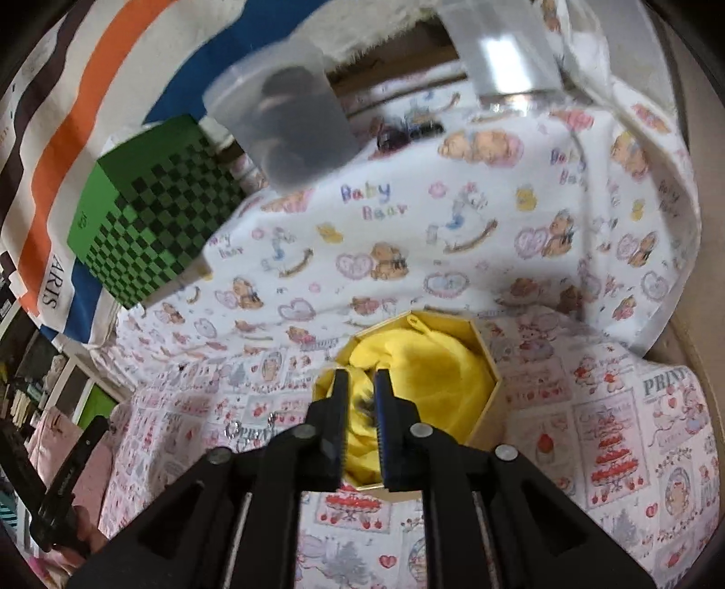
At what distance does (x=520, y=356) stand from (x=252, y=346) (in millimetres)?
277

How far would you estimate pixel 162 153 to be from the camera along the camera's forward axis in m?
0.178

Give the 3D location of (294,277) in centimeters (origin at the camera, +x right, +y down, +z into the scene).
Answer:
(-5.4, -2.3, 22.2)

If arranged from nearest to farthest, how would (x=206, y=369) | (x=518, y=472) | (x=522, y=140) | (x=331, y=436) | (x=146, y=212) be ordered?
(x=518, y=472) → (x=331, y=436) → (x=522, y=140) → (x=146, y=212) → (x=206, y=369)

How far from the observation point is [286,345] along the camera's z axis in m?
0.293

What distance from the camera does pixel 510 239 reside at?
160 millimetres

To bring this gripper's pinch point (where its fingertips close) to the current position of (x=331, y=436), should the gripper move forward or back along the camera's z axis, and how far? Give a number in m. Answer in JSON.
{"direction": "back", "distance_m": 0.052}

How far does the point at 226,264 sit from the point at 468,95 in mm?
258

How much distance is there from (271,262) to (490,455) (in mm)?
199

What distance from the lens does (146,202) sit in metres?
0.164

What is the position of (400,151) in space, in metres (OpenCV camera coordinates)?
(0.024, -0.093, 0.148)

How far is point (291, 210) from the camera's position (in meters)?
0.176

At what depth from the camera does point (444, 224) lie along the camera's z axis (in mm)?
160

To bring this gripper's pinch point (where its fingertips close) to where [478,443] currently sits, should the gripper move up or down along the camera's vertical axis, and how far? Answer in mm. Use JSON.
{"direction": "down", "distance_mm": 32}

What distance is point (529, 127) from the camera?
0.110 meters

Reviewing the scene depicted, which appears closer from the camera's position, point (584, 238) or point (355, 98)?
point (584, 238)

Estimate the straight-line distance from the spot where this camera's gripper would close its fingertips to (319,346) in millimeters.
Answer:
149

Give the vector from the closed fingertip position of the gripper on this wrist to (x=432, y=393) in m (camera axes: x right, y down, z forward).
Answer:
(0.044, 0.020, 0.038)

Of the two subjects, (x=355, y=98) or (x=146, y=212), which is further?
(x=355, y=98)

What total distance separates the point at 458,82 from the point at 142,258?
1.060ft

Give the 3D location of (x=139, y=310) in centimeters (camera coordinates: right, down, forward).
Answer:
(-30.7, 0.6, 29.6)

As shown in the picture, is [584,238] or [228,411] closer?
[584,238]

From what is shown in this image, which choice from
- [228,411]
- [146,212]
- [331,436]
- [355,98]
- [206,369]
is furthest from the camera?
[206,369]

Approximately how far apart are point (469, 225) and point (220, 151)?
0.868 feet

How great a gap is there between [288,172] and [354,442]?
0.189 metres

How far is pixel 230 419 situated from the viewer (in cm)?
25.6

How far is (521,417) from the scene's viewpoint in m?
0.145
